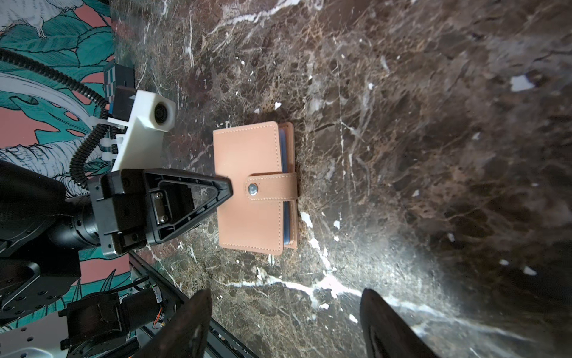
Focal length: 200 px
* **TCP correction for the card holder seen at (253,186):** 2.8 cm left; 0.7 cm up
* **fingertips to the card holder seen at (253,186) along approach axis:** 9.5 cm
